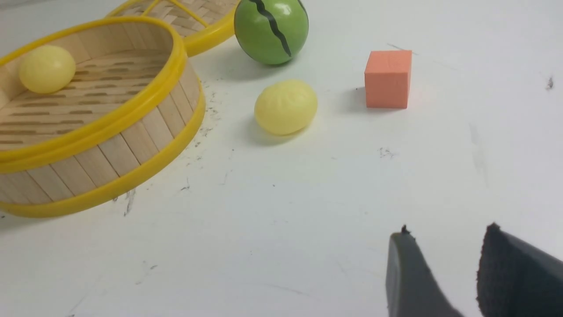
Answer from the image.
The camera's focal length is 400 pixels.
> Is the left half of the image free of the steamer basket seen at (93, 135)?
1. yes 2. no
2
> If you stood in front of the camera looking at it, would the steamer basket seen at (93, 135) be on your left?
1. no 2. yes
1
